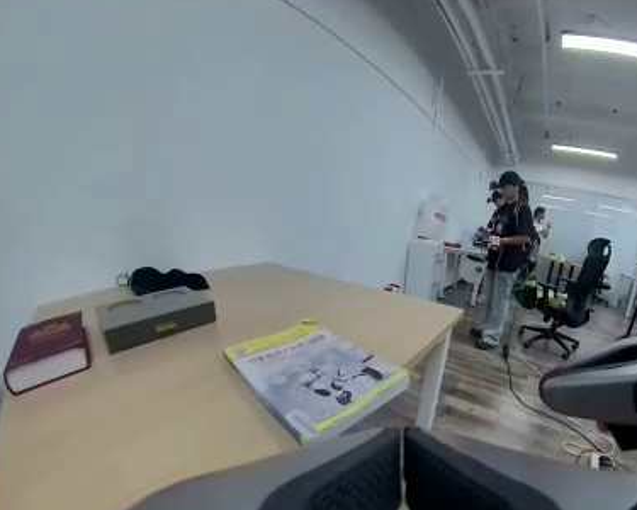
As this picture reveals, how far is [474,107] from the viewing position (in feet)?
11.190

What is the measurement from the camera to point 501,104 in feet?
8.584

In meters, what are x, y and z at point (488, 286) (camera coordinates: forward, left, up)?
(2.011, -1.549, -0.248)

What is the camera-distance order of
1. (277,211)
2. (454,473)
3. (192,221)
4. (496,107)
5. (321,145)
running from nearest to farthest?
(454,473) → (192,221) → (277,211) → (321,145) → (496,107)

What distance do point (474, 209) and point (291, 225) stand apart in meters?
3.891

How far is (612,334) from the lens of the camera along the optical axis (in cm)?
183.8

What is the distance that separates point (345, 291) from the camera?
0.856m

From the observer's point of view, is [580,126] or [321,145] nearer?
[321,145]

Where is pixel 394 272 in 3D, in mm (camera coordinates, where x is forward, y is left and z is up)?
(2368, -717, -158)

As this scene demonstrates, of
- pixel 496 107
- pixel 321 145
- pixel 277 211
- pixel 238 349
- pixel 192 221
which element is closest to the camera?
pixel 238 349

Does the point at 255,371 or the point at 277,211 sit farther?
the point at 277,211

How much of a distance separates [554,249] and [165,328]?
18.364ft

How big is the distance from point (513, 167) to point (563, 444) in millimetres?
5364

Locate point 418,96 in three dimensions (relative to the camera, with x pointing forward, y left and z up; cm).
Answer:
(224.0, -86.1, 158.0)

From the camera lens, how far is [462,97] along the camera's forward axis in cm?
301.3

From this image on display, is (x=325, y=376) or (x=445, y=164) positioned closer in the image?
(x=325, y=376)

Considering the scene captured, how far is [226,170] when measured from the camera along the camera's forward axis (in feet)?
3.878

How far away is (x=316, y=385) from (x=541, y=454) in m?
1.356

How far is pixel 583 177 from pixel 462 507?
19.645 feet

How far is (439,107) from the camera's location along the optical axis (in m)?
2.550

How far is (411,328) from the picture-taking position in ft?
1.786

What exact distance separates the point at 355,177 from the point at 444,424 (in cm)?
166.4

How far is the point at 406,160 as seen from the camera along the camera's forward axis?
2.247 metres
